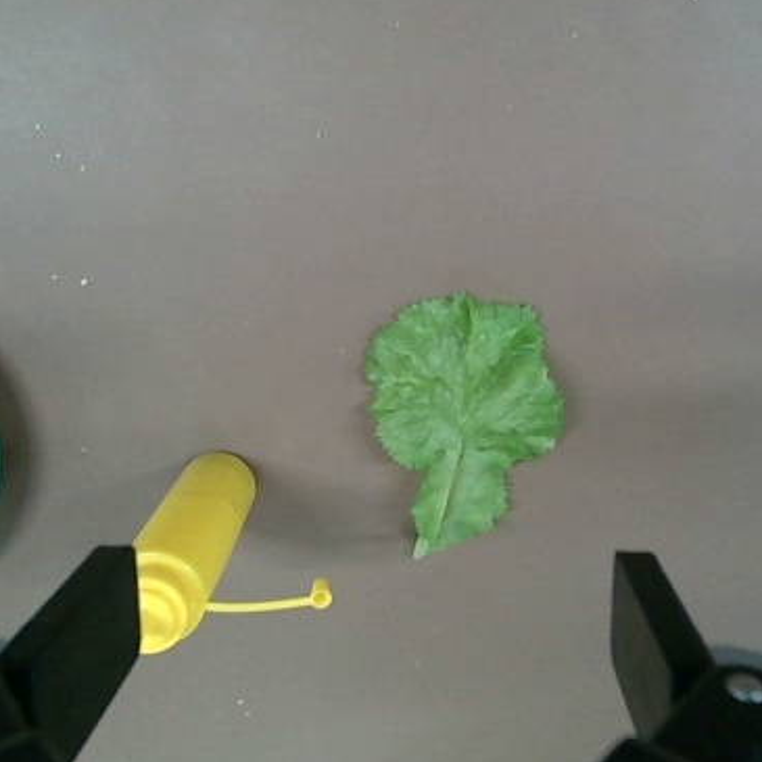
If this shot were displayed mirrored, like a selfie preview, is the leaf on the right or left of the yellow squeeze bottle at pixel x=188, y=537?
left
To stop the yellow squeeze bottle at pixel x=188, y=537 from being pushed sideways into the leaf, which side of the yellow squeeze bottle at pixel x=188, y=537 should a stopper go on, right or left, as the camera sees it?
right
